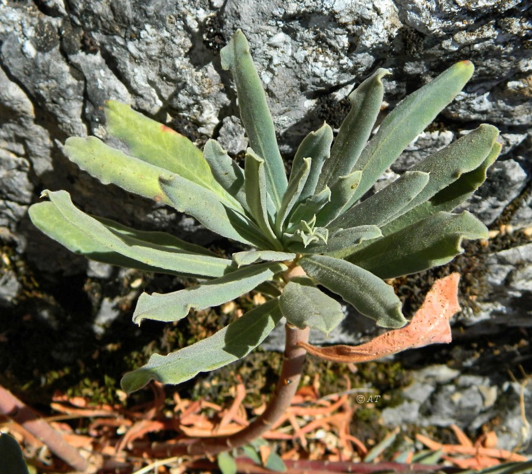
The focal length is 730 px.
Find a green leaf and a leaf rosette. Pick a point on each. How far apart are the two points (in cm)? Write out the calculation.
Green leaf: at (116, 242), depth: about 16.0 cm
Leaf rosette: at (281, 214), depth: about 17.1 cm
Difference in the image plane: about 3.7 cm
Depth difference = 17.1 - 16.0 = 1.1 cm
Distance = sqrt(difference in the image plane^2 + depth difference^2) = sqrt(3.7^2 + 1.1^2) = 3.9 cm
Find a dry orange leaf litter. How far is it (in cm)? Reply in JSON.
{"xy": [408, 334], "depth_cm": 16.5}
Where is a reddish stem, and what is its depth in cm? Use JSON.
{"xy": [268, 414], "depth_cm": 19.4}
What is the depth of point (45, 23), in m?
0.184
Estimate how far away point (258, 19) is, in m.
0.178
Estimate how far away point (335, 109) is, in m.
0.193
